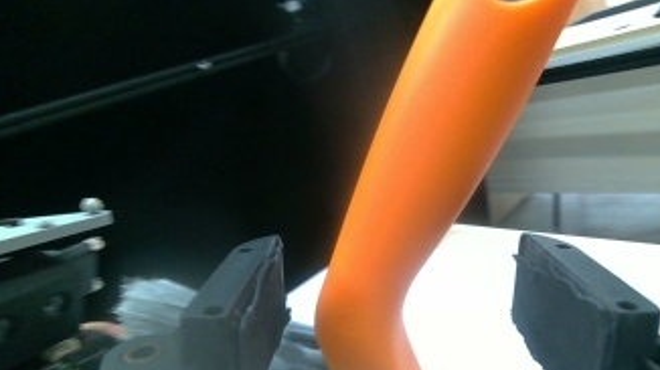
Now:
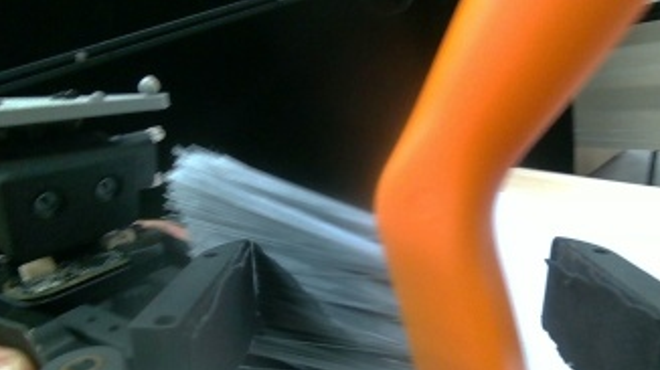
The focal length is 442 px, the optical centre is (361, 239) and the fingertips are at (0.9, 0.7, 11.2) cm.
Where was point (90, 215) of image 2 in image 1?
[38, 333]
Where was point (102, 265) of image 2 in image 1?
out of view
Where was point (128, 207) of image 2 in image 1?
[74, 318]
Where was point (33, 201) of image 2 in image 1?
out of view
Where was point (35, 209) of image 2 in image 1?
out of view
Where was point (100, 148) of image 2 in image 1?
[46, 268]
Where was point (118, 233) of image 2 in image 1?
[63, 344]
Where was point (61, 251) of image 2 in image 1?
out of view
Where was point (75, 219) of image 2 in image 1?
[24, 340]
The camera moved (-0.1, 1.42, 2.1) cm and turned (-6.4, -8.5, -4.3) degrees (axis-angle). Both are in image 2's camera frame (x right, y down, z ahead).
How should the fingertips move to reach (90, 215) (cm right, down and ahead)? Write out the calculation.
Match in image 1: (38, 333)
Lens distortion: too large to triangulate
Depth ≈ 14.6 cm
Right of the camera = (x − centre x) × depth / focal length = (90 − 361) × 14.6 / 442 = -9.0 cm
Down from the camera = (y − centre y) × depth / focal length = (215 − 239) × 14.6 / 442 = -0.8 cm
Offset = (right, down, depth) − fingertips = (-9.0, -0.8, 14.6) − (0.9, 0.7, 11.2) = (-9.9, -1.5, 3.4) cm
Is that point where the fingertips would close? no
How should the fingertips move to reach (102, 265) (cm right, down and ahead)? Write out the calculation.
Match in image 1: out of view, so can't triangulate
Depth ≈ 14.3 cm
Right of the camera = (x − centre x) × depth / focal length = (102 − 361) × 14.3 / 442 = -8.4 cm
Down from the camera = (y − centre y) × depth / focal length = (265 − 239) × 14.3 / 442 = 0.8 cm
Offset = (right, down, depth) − fingertips = (-8.4, 0.8, 14.3) − (0.9, 0.7, 11.2) = (-9.3, 0.1, 3.1) cm
Is that point where the fingertips would close? no
